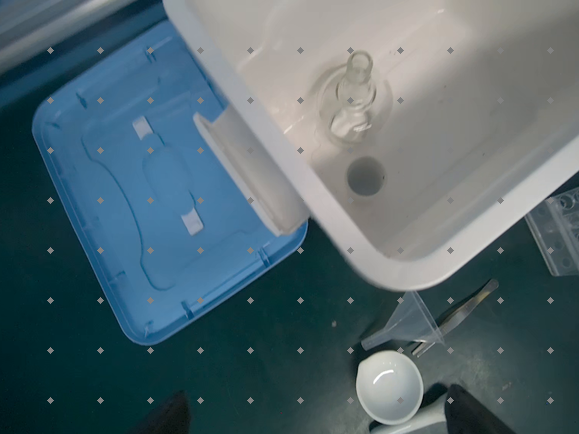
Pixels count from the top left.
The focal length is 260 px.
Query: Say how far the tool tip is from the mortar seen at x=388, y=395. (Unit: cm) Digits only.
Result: 21
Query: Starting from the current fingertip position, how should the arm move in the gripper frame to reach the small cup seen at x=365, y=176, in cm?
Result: 6 right, 2 up, 24 forward
